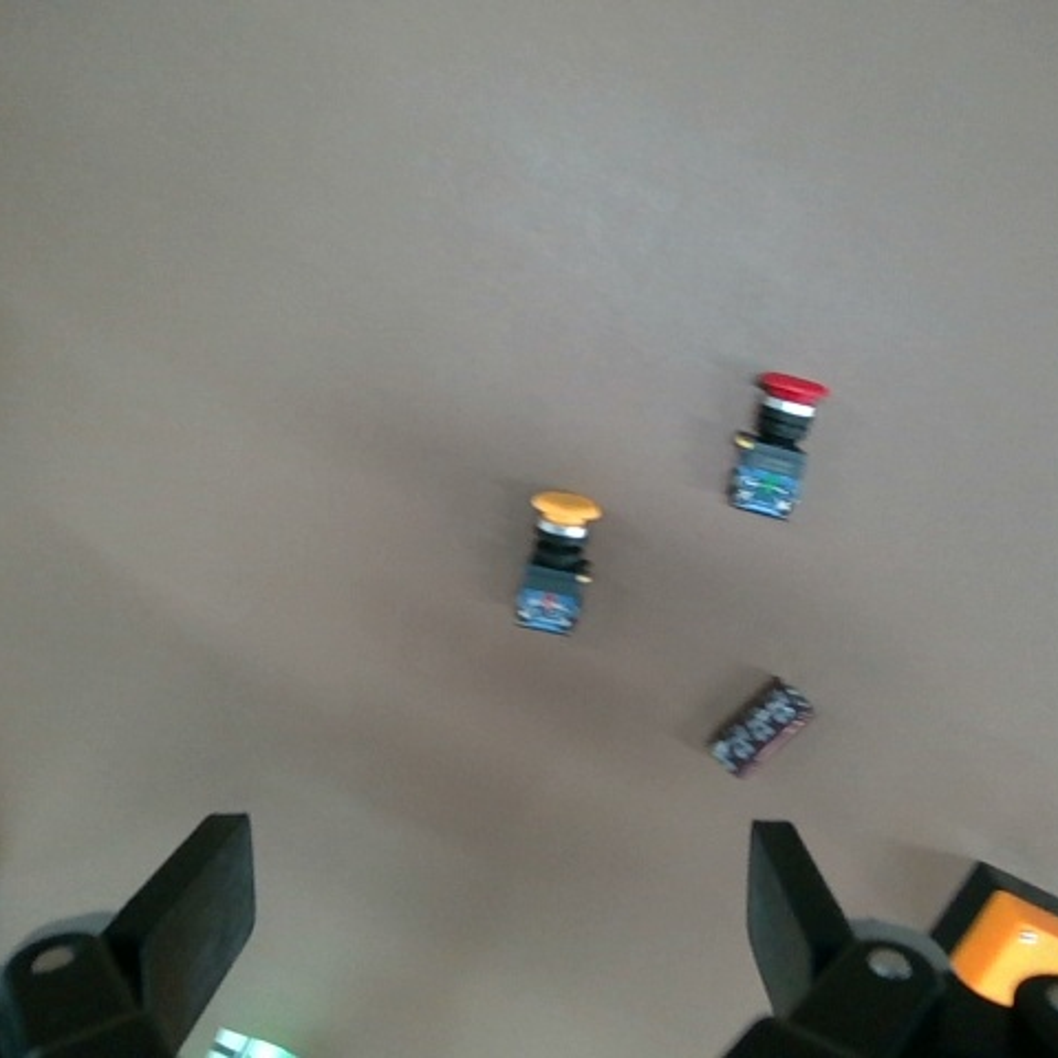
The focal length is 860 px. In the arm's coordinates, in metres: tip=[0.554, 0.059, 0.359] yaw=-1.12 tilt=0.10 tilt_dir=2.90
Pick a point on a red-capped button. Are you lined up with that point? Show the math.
Red-capped button: at (783, 386)
Where the gripper would land: (578, 523)
Gap right in the image ≈ 0.114 m
Gap up in the image ≈ 0.077 m
Image right, in the arm's axes = (cos(yaw), sin(yaw)) = (cos(-1.12), sin(-1.12)) = (0.436, -0.900)
Image up, in the arm's axes = (-sin(yaw), cos(yaw)) = (0.900, 0.436)
Move = gap right × image right + gap up × image up = 0.114 × (0.436, -0.900) + 0.077 × (0.900, 0.436) = (0.119, -0.069) m
Target = tip + move = (0.554, 0.059) + (0.119, -0.069) = (0.673, -0.010) m
Length of the move = √(0.119² + (-0.069)²) = 0.138 m
Lined up (within 0.02 m)? 0.138 ≥ 0.02, so no
